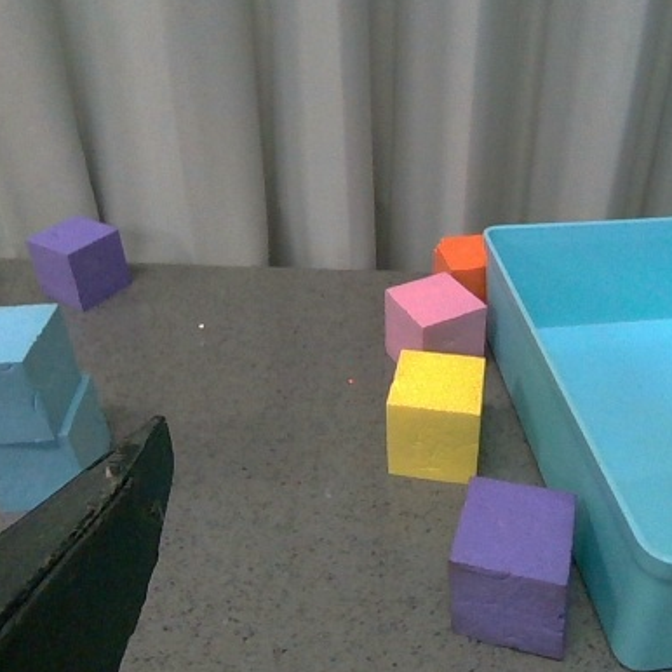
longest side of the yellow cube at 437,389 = 8 cm
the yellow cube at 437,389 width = 6 cm
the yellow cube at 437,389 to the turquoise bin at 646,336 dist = 24 cm
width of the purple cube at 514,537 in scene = 6 cm
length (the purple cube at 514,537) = 8 cm
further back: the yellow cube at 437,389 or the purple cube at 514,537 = the yellow cube
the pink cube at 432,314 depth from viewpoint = 51 cm
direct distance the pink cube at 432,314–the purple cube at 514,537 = 20 cm
